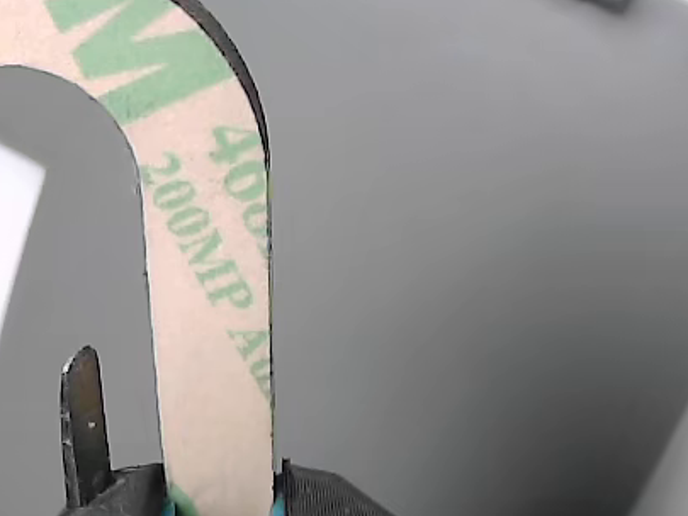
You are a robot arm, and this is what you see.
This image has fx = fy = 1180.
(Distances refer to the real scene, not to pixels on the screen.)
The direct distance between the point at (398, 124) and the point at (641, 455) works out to eight centimetres.
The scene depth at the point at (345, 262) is twenty-four centimetres.
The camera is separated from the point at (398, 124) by twenty-three centimetres.
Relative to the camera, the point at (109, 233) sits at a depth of twenty-six centimetres.
